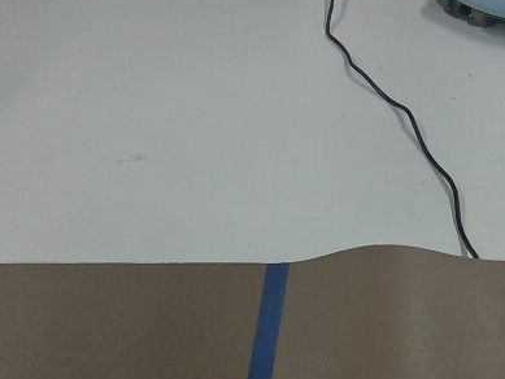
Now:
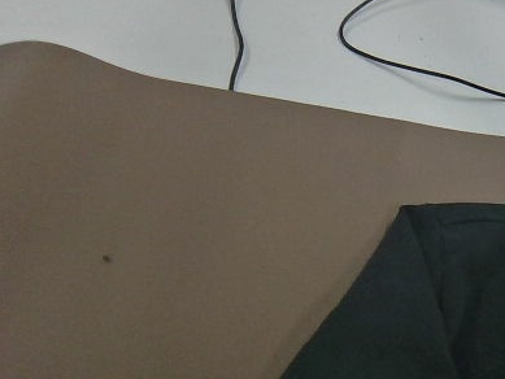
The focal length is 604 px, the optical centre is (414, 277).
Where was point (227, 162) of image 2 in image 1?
out of view
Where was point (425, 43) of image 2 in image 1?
out of view
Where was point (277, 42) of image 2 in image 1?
[481, 173]
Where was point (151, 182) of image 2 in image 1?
out of view
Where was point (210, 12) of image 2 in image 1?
[400, 154]
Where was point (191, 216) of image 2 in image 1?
out of view
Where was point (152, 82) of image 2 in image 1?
[503, 268]
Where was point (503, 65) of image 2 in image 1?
out of view
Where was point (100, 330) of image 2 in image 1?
out of view
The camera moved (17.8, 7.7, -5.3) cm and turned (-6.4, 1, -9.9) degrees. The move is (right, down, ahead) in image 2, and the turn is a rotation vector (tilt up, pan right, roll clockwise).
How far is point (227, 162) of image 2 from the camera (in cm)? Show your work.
In image 1: out of view, so can't triangulate
Estimated depth ~ 30.1 cm
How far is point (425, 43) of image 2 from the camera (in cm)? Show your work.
In image 1: out of view, so can't triangulate
Estimated depth ~ 53.9 cm
